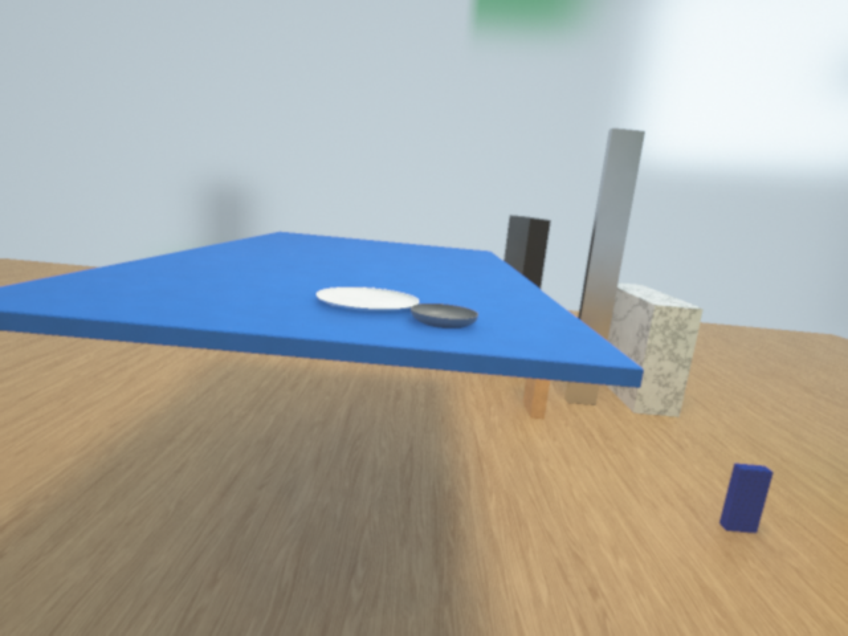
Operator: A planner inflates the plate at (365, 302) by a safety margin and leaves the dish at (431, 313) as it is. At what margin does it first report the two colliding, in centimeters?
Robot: 1.8
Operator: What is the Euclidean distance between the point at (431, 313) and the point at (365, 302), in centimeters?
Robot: 13.8
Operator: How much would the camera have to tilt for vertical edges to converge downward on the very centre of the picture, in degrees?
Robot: 77
